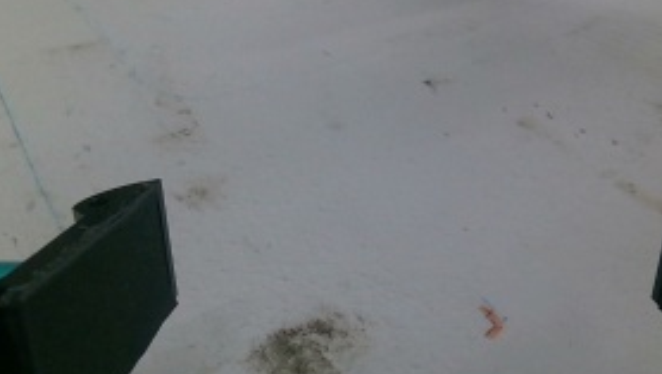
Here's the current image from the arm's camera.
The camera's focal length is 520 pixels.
Q: distance the surface at (465, 308) and the surface at (601, 158)
A) 0.29 m
B) 0.17 m
C) 0.11 m
A: C
Q: distance the surface at (51, 115) and the surface at (84, 148)
A) 0.03 m
B) 0.02 m
C) 0.01 m
D) 0.06 m
A: A
Q: distance the surface at (506, 156) and the surface at (401, 94)
A) 0.04 m
B) 0.06 m
A: B
